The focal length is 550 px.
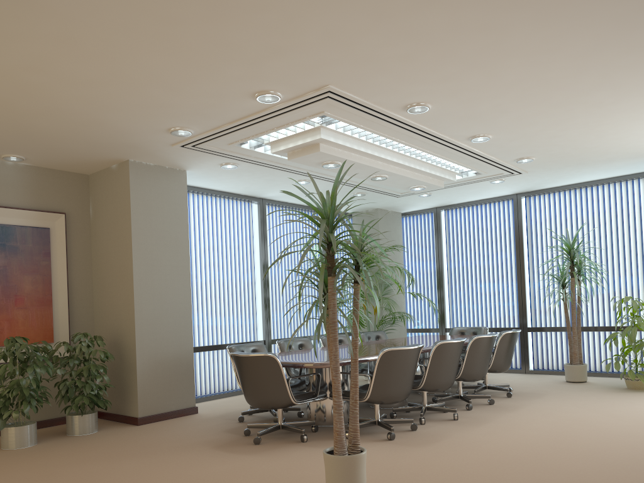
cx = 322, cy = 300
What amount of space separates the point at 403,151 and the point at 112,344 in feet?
13.7

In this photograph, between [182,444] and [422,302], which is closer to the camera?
[182,444]

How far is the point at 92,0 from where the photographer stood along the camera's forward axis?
10.4 feet

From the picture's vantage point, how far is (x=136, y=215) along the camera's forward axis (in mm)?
6398

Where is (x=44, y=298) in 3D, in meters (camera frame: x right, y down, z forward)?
(-3.22, -0.02, 6.44)

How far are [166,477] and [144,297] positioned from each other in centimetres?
273

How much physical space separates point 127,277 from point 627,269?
7.17m

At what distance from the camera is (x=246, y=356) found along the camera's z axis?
5.07m

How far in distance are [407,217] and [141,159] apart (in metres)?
5.91

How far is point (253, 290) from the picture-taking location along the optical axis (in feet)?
28.7

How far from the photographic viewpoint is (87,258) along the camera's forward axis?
690 cm

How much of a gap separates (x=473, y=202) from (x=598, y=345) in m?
3.18

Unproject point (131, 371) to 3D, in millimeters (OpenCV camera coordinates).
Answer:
(-2189, 823, 6382)

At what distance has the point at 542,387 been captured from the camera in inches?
306

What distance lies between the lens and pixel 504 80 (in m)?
4.54

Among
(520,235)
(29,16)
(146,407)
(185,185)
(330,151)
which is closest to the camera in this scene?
(29,16)

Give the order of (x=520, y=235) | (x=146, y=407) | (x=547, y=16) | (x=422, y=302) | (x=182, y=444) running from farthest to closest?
(x=422, y=302), (x=520, y=235), (x=146, y=407), (x=182, y=444), (x=547, y=16)

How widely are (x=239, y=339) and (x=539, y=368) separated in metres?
5.01

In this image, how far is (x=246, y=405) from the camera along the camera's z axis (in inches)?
290

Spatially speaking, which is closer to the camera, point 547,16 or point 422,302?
point 547,16

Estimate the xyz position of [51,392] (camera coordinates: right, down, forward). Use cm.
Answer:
(-316, 107, 649)

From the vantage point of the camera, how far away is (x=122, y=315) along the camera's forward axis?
255 inches

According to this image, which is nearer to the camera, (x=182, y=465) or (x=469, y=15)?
(x=469, y=15)
